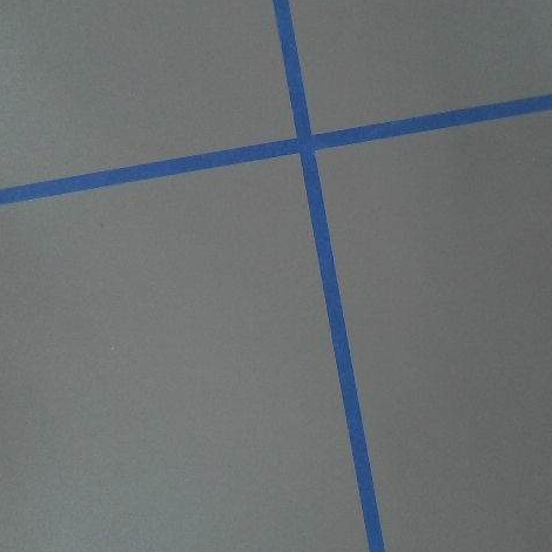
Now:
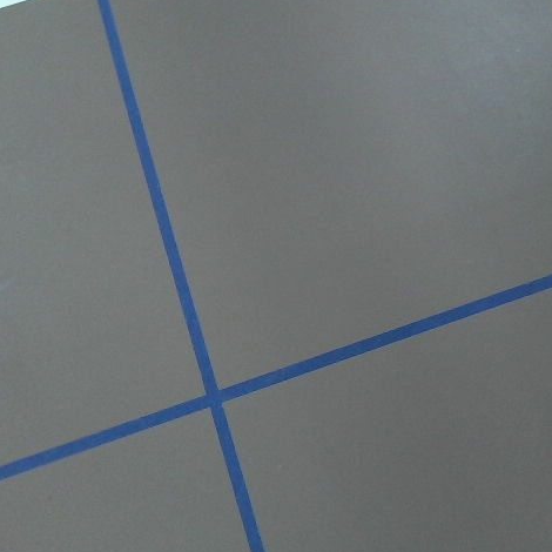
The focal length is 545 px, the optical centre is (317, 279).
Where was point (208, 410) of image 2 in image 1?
[297, 155]
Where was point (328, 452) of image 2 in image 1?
[430, 229]
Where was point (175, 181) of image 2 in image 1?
out of view
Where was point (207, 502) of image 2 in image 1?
[282, 262]
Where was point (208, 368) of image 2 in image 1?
[301, 108]
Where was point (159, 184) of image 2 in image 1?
out of view
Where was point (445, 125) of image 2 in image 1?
out of view
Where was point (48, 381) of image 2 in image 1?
[105, 93]
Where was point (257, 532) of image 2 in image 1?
[335, 304]
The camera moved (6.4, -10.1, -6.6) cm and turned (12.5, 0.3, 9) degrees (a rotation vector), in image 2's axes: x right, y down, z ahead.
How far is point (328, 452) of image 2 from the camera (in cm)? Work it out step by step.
Same point in image 1: (430, 229)
Lens distortion: small
Without the rotation = (430, 229) rotated by (-12.5, -0.3, -9) degrees = (427, 331)
Shift in y = 331 − 452 = -121 px
Pixels from centre = 331 − 279 = 52 px
Depth = (focal length × move down − pixels from centre × move ahead) ÷ shift = (545 × (-10.1) − 52 × (-6.6)) ÷ (-121) = (-5504.5 − (-343.2)) ÷ (-121) = -5161.3 ÷ (-121) = 42.7 cm
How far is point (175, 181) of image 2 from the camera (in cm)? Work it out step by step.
Same point in image 1: out of view, so can't triangulate
Estimated depth ≈ 47.2 cm
